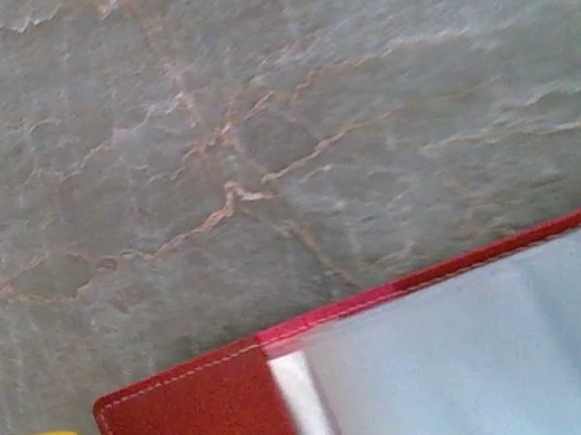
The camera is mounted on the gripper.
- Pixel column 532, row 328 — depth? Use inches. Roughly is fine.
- 5 in
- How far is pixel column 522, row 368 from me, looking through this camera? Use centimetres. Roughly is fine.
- 12 cm
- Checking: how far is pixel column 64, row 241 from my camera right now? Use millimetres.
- 203 mm
